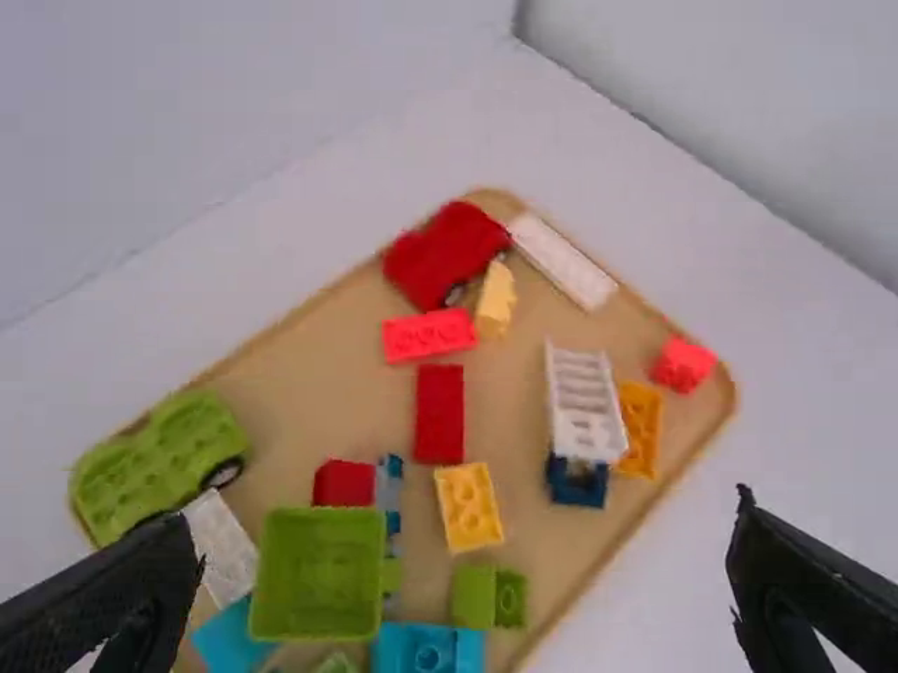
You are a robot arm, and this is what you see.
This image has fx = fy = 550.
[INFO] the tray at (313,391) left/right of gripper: left
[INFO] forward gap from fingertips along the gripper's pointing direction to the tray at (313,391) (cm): 25.0
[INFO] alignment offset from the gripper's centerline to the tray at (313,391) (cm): left 10.1; down 12.2
